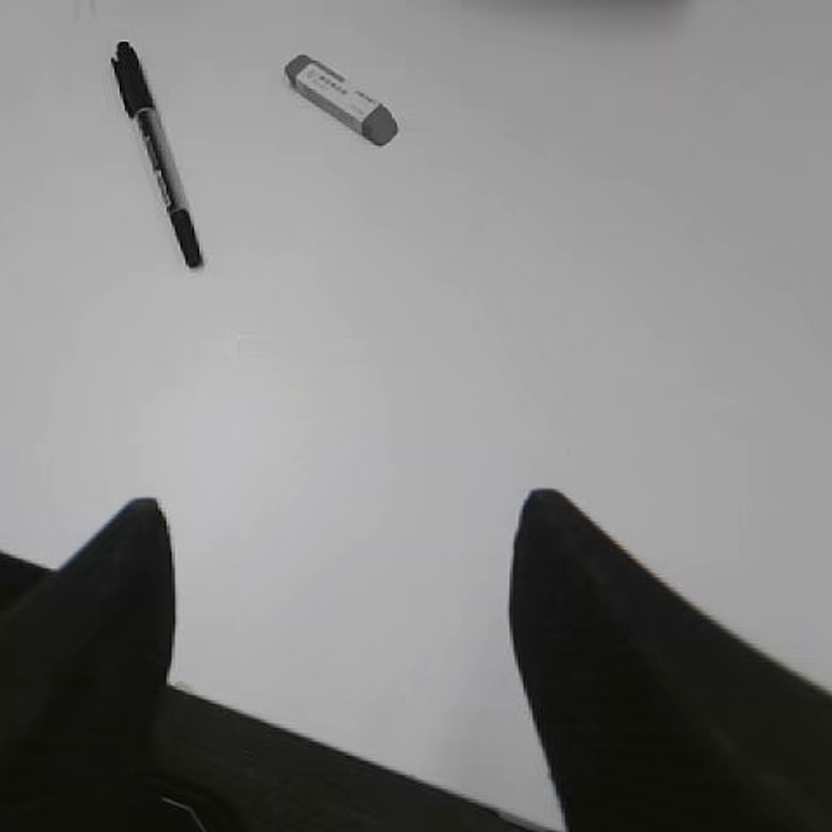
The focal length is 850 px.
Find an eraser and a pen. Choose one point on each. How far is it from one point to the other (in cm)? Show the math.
Eraser: pixel (340, 96), depth ≈ 42.2 cm
Pen: pixel (158, 155), depth ≈ 41.1 cm
Offset across the image ≈ 9.3 cm
Depth offset = 42.2 − 41.1 = 1.1 cm
Total distance = √(offset across the image² + depth offset²) = √(9.3² + 1.1²) = 9.4 cm
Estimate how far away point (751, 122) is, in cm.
42.3
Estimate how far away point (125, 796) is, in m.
0.101
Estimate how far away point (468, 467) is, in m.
0.349
